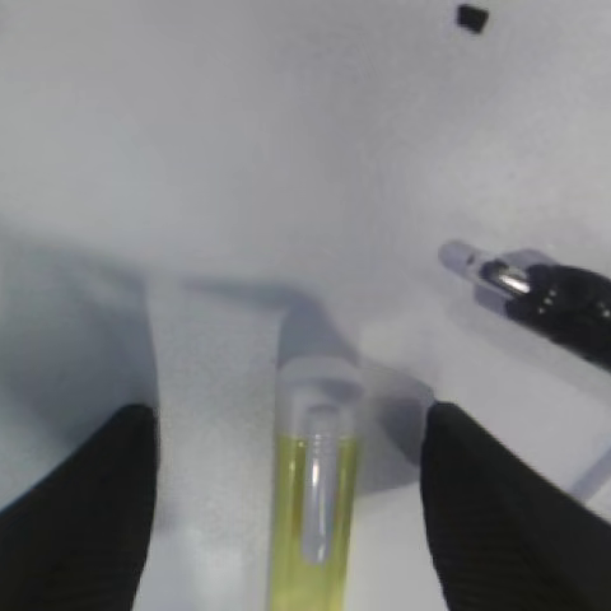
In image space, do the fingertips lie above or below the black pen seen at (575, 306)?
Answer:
below
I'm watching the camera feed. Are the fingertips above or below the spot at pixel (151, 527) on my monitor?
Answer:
above
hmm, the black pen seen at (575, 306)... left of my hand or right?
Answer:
right
